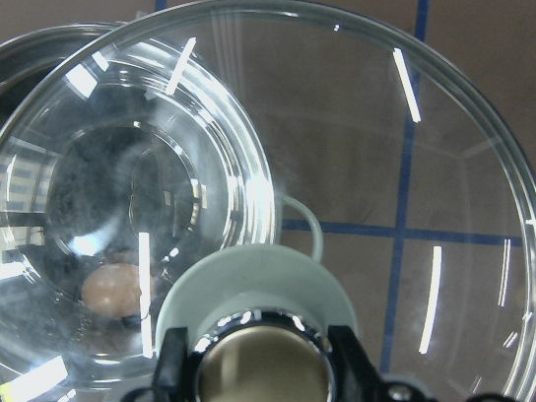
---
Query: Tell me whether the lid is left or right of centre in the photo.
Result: left
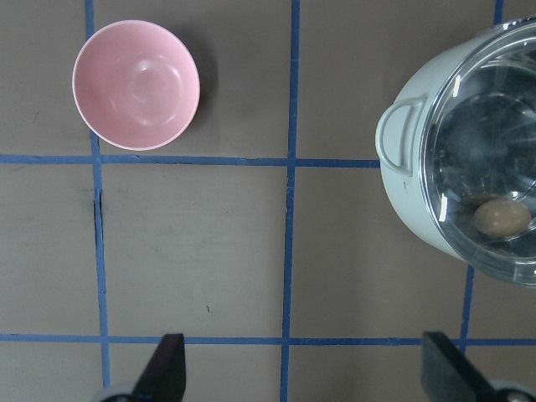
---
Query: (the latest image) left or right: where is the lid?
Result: right
